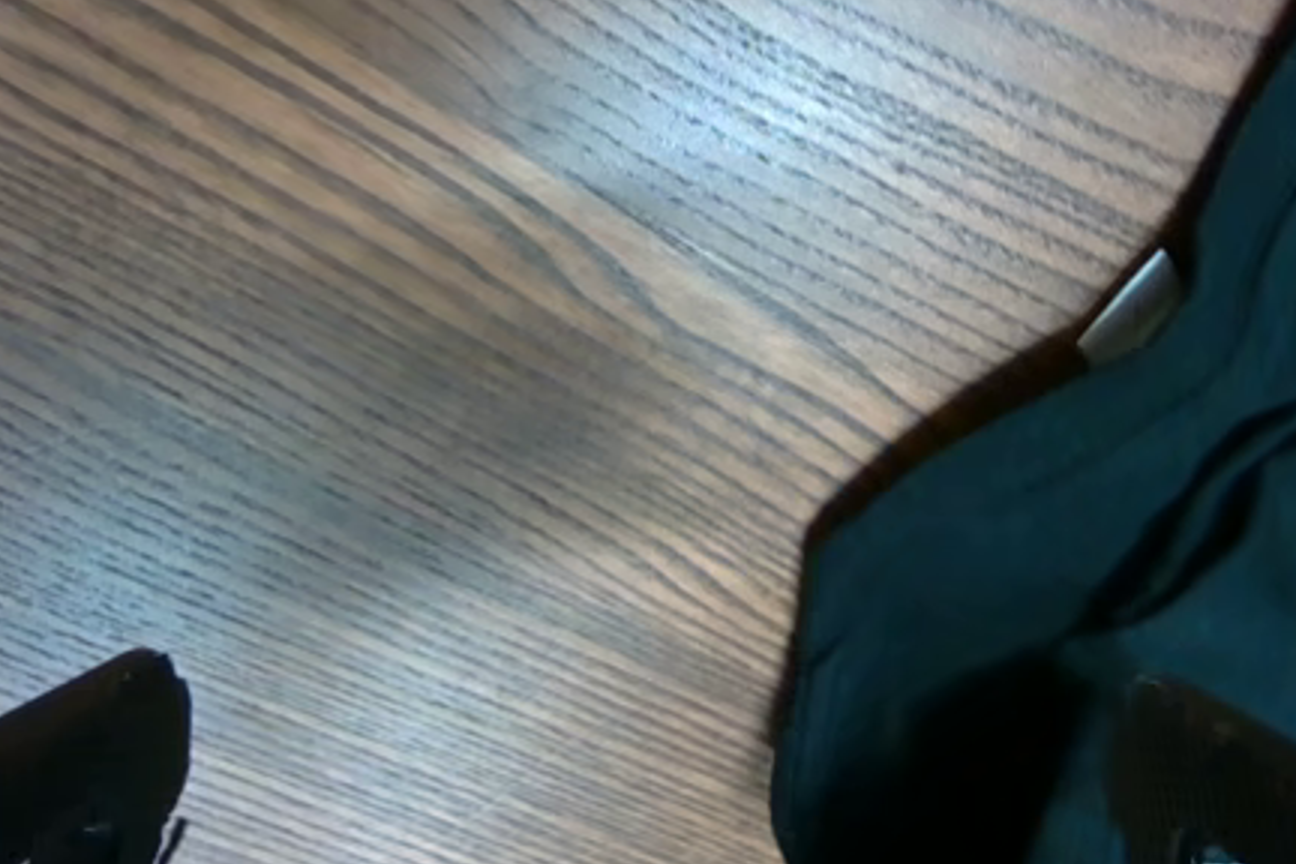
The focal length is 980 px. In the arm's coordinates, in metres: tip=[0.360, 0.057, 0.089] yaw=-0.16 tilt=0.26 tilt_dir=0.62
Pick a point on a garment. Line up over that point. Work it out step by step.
Garment: pixel (1288, 520)
Spot straight below the gripper: (556, 404)
Error right in the picture ≈ 0.169 m
Error up in the picture ≈ -0.036 m
Picture right, in the arm's axes = (cos(yaw), sin(yaw)) = (cos(-0.16), sin(-0.16)) = (0.987, -0.159)
Picture up, in the arm's axes = (-sin(yaw), cos(yaw)) = (0.159, 0.987)
Move = error right × picture right + error up × picture up = 0.169 × (0.987, -0.159) + (-0.036) × (0.159, 0.987) = (0.161, -0.062) m
Target = tip + move = (0.360, 0.057) + (0.161, -0.062) = (0.521, -0.005) m
Distance to move = √(0.161² + (-0.062)²) = 0.173 m
Lined up before the move (within 0.02 m)? 0.173 ≥ 0.02, so no
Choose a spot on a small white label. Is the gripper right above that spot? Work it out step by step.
Small white label: pixel (1135, 316)
Spot straight below the gripper: (556, 404)
Error right in the picture ≈ 0.122 m
Error up in the picture ≈ 0.014 m
Picture right, in the arm's axes = (cos(yaw), sin(yaw)) = (cos(-0.16), sin(-0.16)) = (0.987, -0.159)
Picture up, in the arm's axes = (-sin(yaw), cos(yaw)) = (0.159, 0.987)
Move = error right × picture right + error up × picture up = 0.122 × (0.987, -0.159) + 0.014 × (0.159, 0.987) = (0.123, -0.006) m
Target = tip + move = (0.360, 0.057) + (0.123, -0.006) = (0.483, 0.051) m
Distance to move = √(0.123² + (-0.006)²) = 0.123 m
Lined up (within 0.02 m)? 0.123 ≥ 0.02, so no
